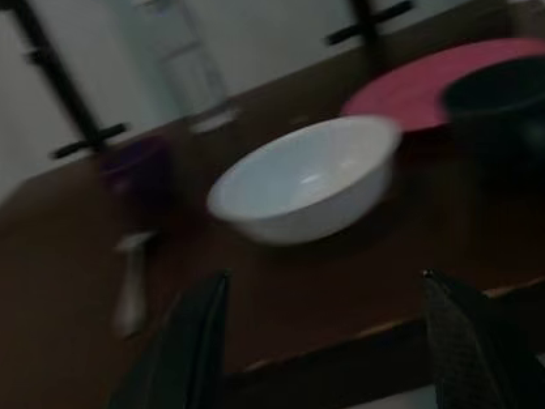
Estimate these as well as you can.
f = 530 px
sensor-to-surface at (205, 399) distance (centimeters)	8
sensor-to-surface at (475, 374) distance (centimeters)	8
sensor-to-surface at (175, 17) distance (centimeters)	74
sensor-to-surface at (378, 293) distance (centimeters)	30
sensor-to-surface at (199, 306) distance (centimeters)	9
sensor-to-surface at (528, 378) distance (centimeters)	8
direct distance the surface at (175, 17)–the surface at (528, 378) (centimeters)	75
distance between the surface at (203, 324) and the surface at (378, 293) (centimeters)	23
